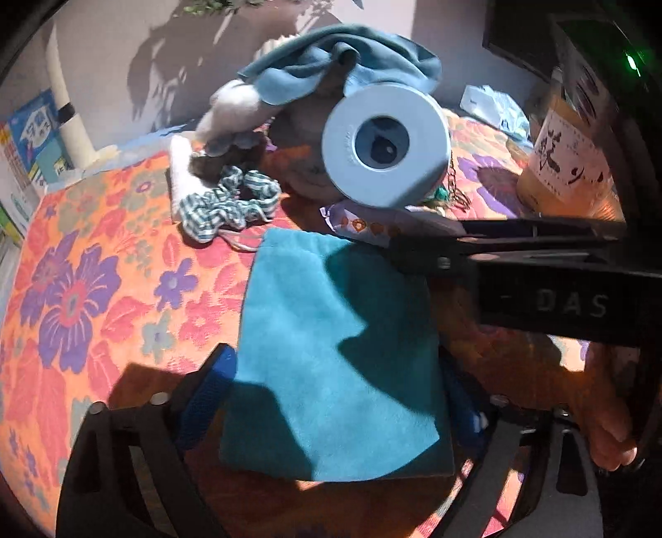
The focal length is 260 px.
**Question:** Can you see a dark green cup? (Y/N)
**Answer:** N

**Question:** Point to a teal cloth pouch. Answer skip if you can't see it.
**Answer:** (335, 352)

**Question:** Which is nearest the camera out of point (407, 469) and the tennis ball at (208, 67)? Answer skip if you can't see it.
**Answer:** skip

